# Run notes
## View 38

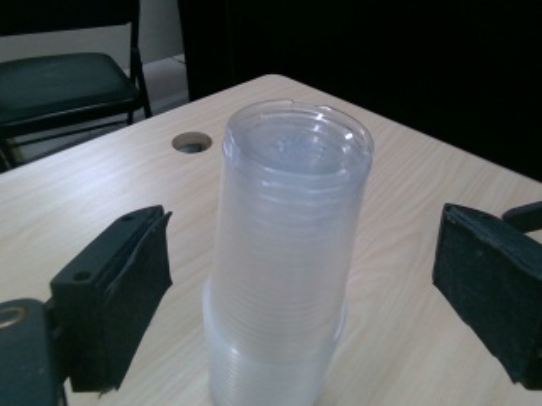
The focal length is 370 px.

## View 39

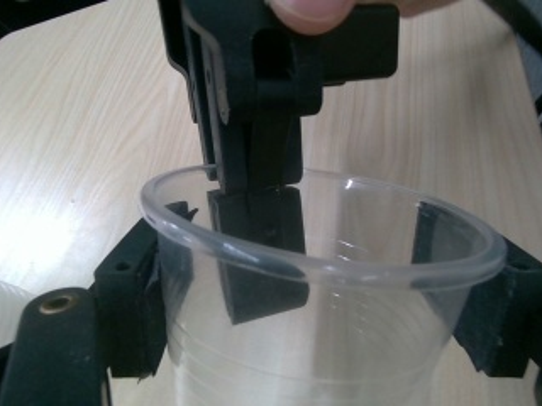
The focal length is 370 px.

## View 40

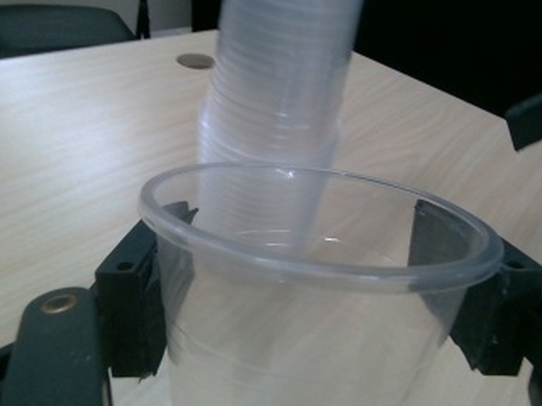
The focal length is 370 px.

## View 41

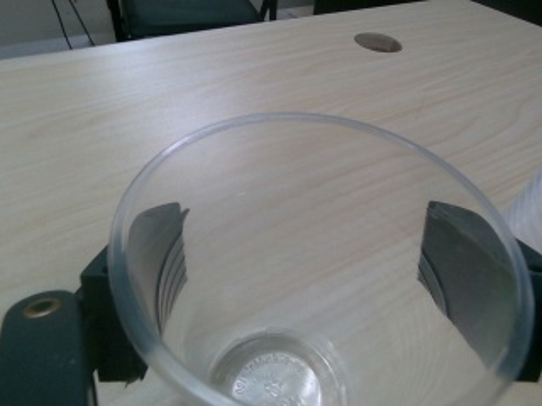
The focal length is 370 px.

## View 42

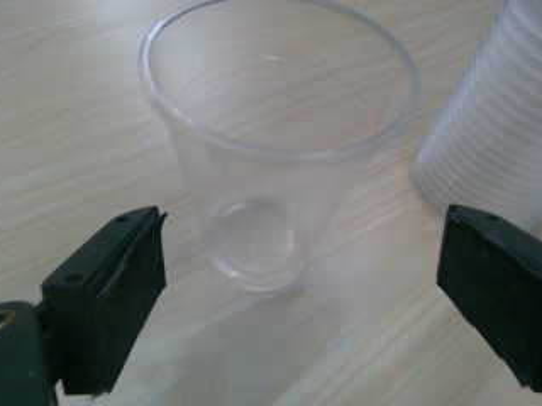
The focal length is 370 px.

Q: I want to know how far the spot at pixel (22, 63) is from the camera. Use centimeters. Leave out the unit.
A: 22.5
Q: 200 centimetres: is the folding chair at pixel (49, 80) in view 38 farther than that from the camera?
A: No
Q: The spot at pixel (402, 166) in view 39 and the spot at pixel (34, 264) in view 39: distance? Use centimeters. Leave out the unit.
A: 23.3
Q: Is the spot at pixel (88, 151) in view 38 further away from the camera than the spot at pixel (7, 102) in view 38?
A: No
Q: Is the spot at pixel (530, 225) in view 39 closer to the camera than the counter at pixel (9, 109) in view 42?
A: Yes
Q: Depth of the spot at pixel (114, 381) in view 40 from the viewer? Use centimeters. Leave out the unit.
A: 16.6
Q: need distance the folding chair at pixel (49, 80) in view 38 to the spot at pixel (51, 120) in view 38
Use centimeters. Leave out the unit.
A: 17.6
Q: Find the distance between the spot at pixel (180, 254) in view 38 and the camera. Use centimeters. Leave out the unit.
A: 32.0
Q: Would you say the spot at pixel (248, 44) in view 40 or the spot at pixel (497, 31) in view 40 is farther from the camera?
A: spot at pixel (497, 31) in view 40
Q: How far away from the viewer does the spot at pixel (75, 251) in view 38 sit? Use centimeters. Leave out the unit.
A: 31.3
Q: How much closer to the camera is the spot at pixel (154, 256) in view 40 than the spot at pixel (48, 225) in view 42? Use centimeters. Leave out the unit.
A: 8.6
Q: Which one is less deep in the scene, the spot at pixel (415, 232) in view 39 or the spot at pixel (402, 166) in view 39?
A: spot at pixel (415, 232) in view 39
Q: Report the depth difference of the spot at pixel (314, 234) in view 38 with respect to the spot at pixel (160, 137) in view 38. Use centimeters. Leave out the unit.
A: -32.6
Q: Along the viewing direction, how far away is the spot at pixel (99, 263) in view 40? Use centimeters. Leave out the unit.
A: 21.1
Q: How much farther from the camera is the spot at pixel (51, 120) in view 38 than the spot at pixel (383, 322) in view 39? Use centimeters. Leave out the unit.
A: 88.7
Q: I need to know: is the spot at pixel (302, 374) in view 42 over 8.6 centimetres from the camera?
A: Yes
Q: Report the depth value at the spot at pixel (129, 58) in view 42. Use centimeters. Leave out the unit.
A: 23.9
